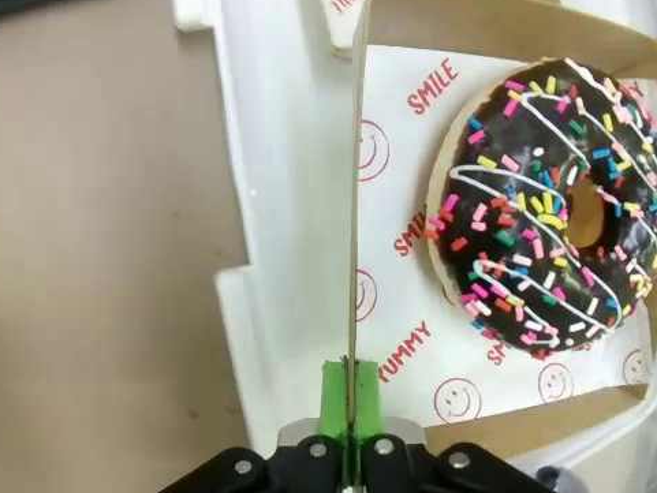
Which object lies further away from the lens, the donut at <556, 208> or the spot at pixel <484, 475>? donut at <556, 208>
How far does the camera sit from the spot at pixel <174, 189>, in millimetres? 210
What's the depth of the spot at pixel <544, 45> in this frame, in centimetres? 13.5
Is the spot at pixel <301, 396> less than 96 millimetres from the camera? No
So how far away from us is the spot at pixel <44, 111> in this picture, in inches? 7.3
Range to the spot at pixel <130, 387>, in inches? 8.6
